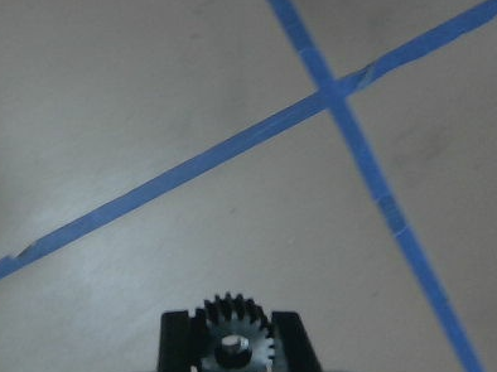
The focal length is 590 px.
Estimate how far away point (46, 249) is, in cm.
31.7
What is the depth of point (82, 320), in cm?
32.9
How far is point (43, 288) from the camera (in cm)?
32.4
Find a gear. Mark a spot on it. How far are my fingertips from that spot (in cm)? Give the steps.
Where the fingertips would meet: at (229, 348), depth ~ 16.0 cm
Gear: at (236, 352), depth ~ 14.4 cm
Forward = object depth - fingertip depth = 14.4 - 16.0 = -1.6 cm
Right of the fingertips ~ 0.0 cm
Down from the fingertips ~ -0.5 cm
Total distance = sqrt(forward**2 + right**2 + down**2) = sqrt((-1.6)**2 + 0.0**2 + (-0.5)**2) = 1.7 cm
